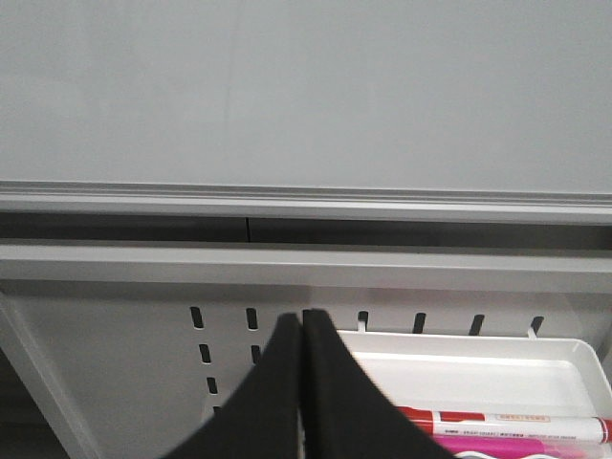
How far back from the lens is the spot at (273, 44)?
23.5 centimetres
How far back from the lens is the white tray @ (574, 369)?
31.8 centimetres
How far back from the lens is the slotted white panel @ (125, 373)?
40.1 centimetres
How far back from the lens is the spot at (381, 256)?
32.2 centimetres
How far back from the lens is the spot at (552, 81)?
25.3 centimetres
